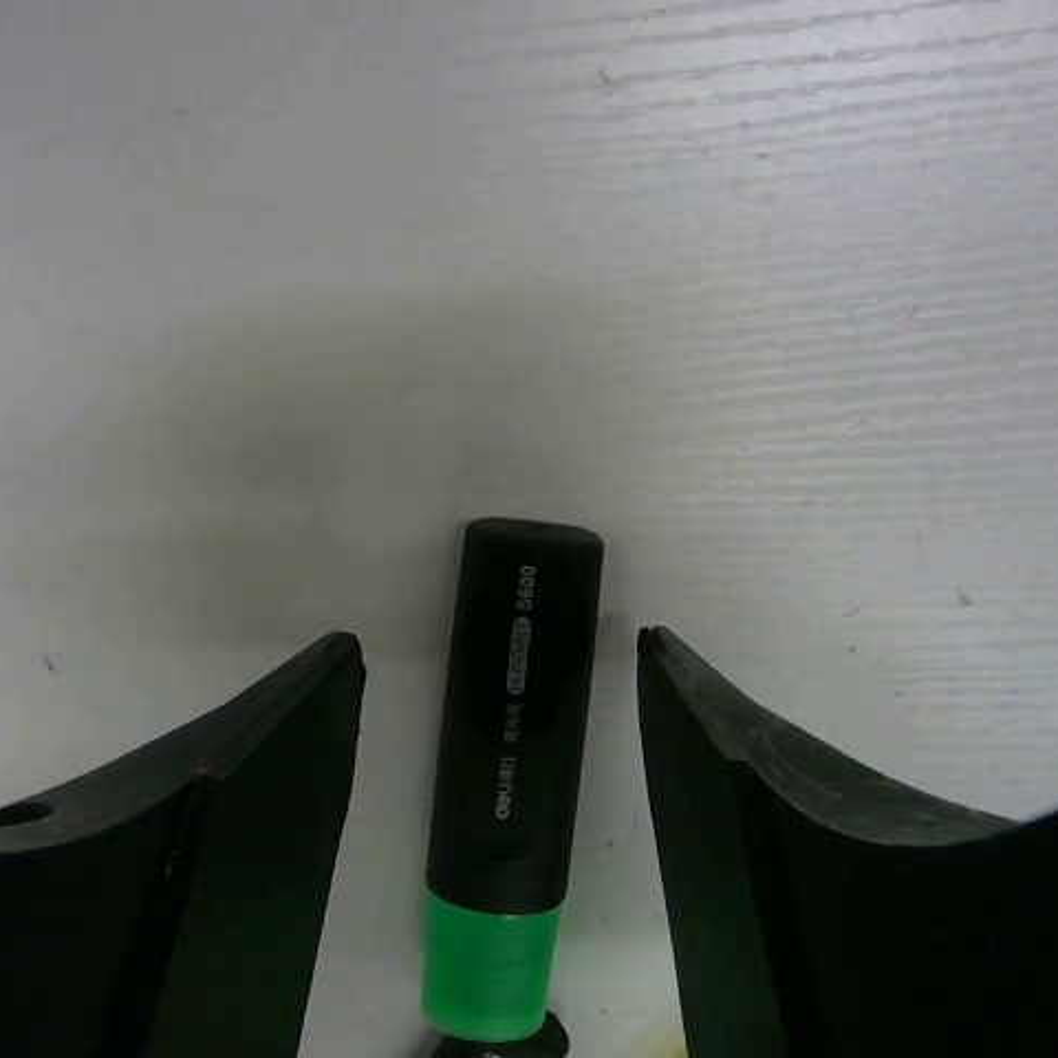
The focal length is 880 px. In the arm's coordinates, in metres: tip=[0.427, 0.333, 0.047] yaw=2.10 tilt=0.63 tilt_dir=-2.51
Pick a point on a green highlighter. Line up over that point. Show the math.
Green highlighter: pixel (514, 752)
Where the gripper would land: (498, 647)
Offset right in the image ≈ 0.002 m
Offset up in the image ≈ -0.018 m
Image right, in the arm's axes = (cos(yaw), sin(yaw)) = (cos(2.10), sin(2.10)) = (-0.505, 0.863)
Image up, in the arm's axes = (-sin(yaw), cos(yaw)) = (-0.863, -0.505)
Move = offset right * image right + offset up * image up = 0.002 * (-0.505, 0.863) + (-0.018) * (-0.863, -0.505) = (0.015, 0.011) m
Target = tip + move = (0.427, 0.333) + (0.015, 0.011) = (0.442, 0.344) m
Distance to move = sqrt(0.015^2 + 0.011^2) = 0.019 m
Lined up already (within 0.02 m)? 0.019 < 0.02, so yes
